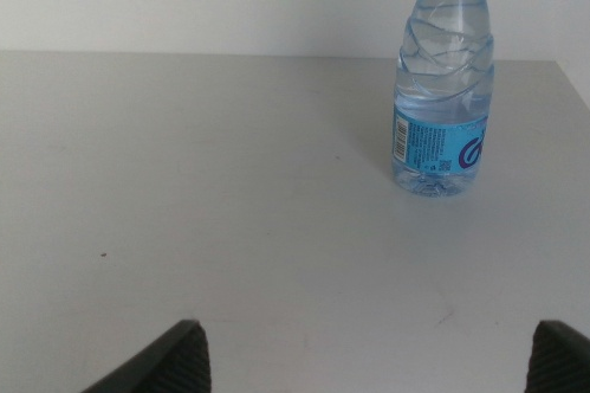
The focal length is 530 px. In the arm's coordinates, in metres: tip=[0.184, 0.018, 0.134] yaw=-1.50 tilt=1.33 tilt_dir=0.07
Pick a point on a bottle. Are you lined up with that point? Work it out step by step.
Bottle: at (446, 71)
Spot straight below the gripper: below the image
Offset right in the image ≈ 0.057 m
Offset up in the image ≈ 0.245 m
Image right, in the arm's axes = (cos(yaw), sin(yaw)) = (cos(-1.50), sin(-1.50)) = (0.071, -0.997)
Image up, in the arm's axes = (-sin(yaw), cos(yaw)) = (0.997, 0.071)
Move = offset right × image right + offset up × image up = 0.057 × (0.071, -0.997) + 0.245 × (0.997, 0.071) = (0.248, -0.039) m
Target = tip + move = (0.184, 0.018) + (0.248, -0.039) = (0.432, -0.021) m
Length of the move = √(0.248² + (-0.039)²) = 0.251 m
Lined up (within 0.02 m)? 0.251 ≥ 0.02, so no
